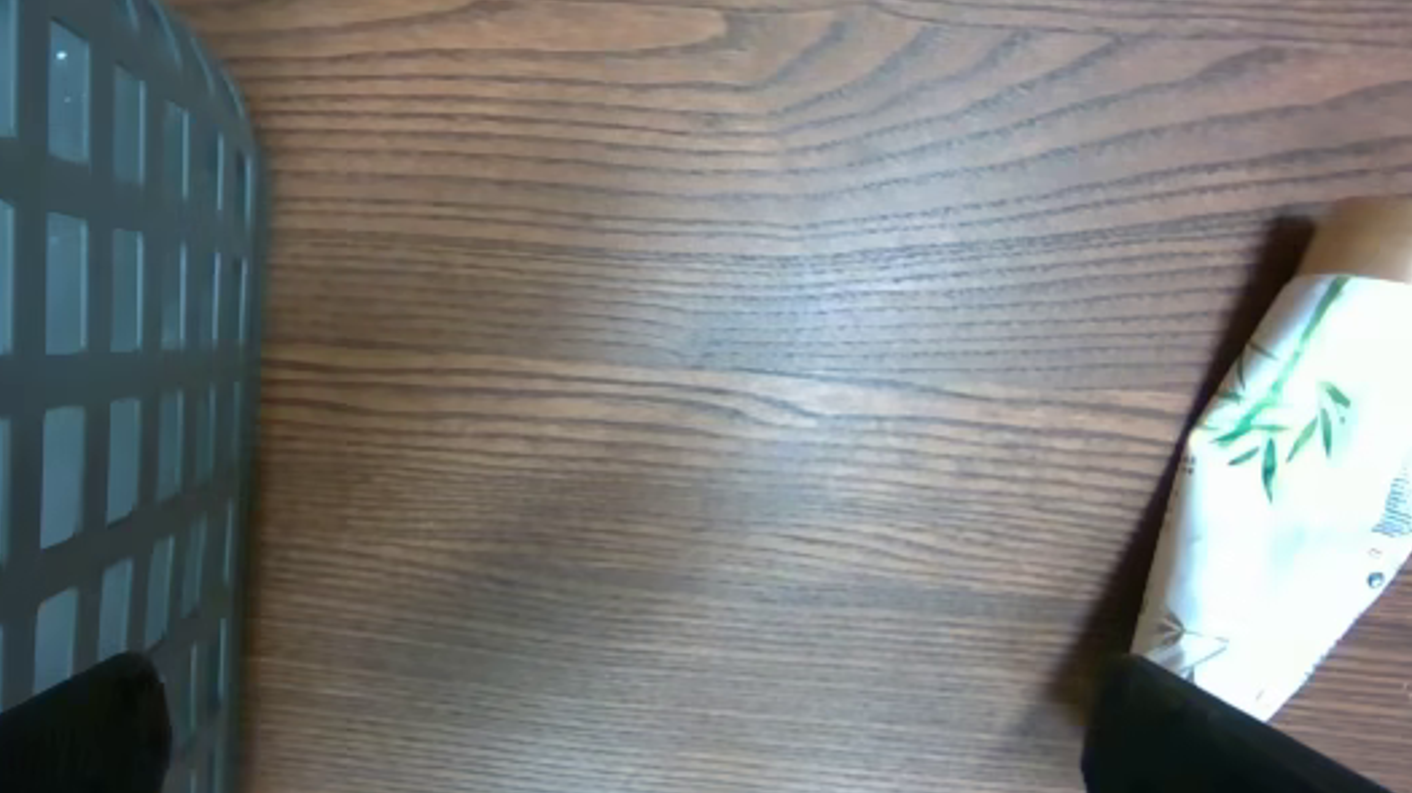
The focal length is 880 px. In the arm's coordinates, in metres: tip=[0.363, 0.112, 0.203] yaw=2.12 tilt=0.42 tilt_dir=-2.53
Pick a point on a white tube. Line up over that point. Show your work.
White tube: at (1319, 444)
Where the gripper would land: (625, 472)
Offset right in the picture ≈ 0.215 m
Offset up in the picture ≈ 0.014 m
Picture right, in the arm's axes = (cos(yaw), sin(yaw)) = (cos(2.12), sin(2.12)) = (-0.522, 0.853)
Picture up, in the arm's axes = (-sin(yaw), cos(yaw)) = (-0.853, -0.522)
Move = offset right * picture right + offset up * picture up = 0.215 * (-0.522, 0.853) + 0.014 * (-0.853, -0.522) = (-0.124, 0.176) m
New position = tip + move = (0.363, 0.112) + (-0.124, 0.176) = (0.239, 0.288) m
Length of the move = sqrt((-0.124)^2 + 0.176^2) = 0.215 m
Lined up before the move (within 0.02 m)? 0.215 >= 0.02, so no
